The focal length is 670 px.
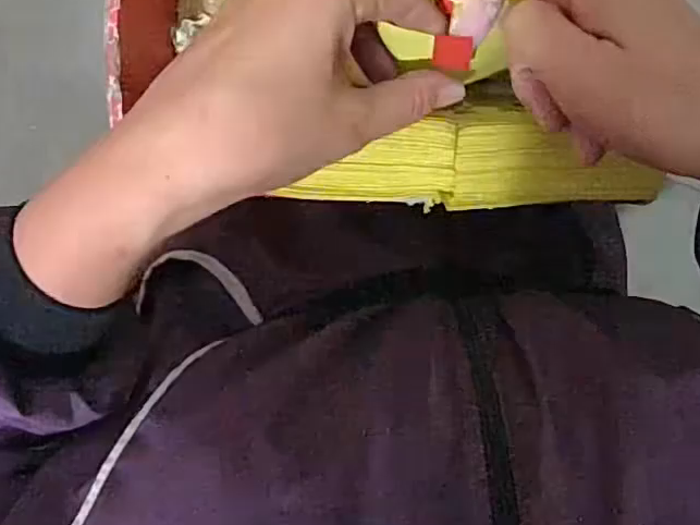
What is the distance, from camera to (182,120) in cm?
20.2

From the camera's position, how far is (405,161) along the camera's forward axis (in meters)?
0.278

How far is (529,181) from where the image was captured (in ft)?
0.939

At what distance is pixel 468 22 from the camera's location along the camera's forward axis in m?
0.244

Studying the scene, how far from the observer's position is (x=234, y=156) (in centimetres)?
21.0

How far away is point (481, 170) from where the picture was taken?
0.929ft

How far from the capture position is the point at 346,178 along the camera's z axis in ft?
0.894

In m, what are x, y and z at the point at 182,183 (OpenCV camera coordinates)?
(-0.053, -0.024, 0.208)

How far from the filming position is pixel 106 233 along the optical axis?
0.210m

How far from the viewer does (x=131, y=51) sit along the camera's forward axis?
30.9 cm
